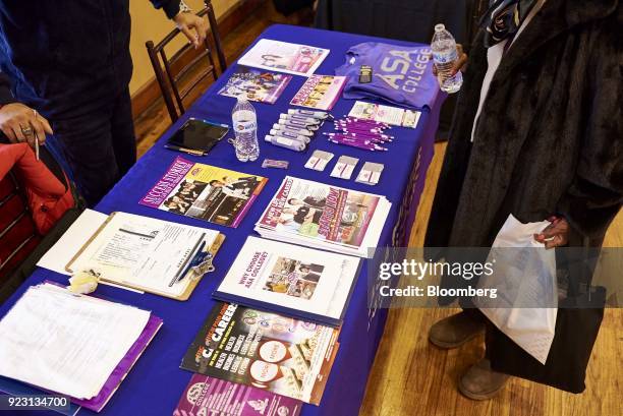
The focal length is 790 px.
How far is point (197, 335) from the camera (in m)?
1.547
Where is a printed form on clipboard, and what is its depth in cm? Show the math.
Pixel: (149, 253)
Edge pixels: (79, 251), (212, 255)
Apparent span = sqrt((212 - 79)^2 + (255 - 251)^2) = 133 px
True span ≈ 28.3 cm
Depth = focal length * true span / apparent span = 790 * 28.3 / 133 = 168.1 cm
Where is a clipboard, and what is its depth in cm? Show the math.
Pixel: (149, 289)
Edge pixels: (71, 258), (206, 273)
Apparent span = sqrt((206 - 71)^2 + (273 - 258)^2) = 136 px
True span ≈ 29.1 cm
Depth = focal length * true span / apparent span = 790 * 29.1 / 136 = 169.0 cm
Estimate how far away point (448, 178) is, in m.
1.925
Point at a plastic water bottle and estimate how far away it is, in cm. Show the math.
Pixel: (445, 60)
Edge pixels: (439, 24), (451, 93)
Apparent span = sqrt((451 - 439)^2 + (93 - 24)^2) = 70 px
True span ≈ 17.1 cm
Depth = focal length * true span / apparent span = 790 * 17.1 / 70 = 193.0 cm
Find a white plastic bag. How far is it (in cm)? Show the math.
Pixel: (522, 288)
Edge pixels: (511, 215), (532, 356)
Apparent span = sqrt((532 - 511)^2 + (356 - 215)^2) = 143 px
True span ≈ 32.9 cm
Depth = focal length * true span / apparent span = 790 * 32.9 / 143 = 181.8 cm
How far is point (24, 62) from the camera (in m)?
1.889
